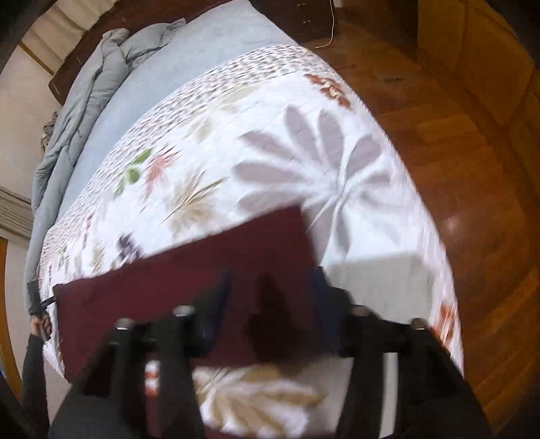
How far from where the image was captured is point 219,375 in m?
0.182

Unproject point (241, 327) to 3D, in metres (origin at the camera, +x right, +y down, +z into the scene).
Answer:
(-0.029, 0.106, 0.190)

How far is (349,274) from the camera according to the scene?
6.93 inches

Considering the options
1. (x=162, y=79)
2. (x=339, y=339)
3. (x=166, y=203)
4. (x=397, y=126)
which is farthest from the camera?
(x=397, y=126)

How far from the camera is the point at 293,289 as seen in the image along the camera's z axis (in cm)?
18.6

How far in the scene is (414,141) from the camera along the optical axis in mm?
643

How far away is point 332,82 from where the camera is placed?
0.844 ft

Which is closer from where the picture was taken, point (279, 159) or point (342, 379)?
point (342, 379)

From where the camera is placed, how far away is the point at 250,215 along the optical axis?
22.4cm

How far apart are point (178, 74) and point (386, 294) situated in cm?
71.8

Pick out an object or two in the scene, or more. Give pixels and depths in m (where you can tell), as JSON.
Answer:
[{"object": "quilt", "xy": [304, 152], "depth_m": 0.226}, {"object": "grey duvet", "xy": [84, 101]}]

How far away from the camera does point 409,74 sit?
74.1 centimetres

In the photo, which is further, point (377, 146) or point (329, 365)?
point (377, 146)

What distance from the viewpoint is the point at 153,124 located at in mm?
387

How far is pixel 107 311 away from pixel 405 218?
1.506ft

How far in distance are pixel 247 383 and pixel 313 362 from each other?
0.255 feet

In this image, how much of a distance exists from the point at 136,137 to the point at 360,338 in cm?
56.5

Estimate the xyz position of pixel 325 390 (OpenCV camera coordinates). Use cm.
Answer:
(5.4, 16.2, 14.6)
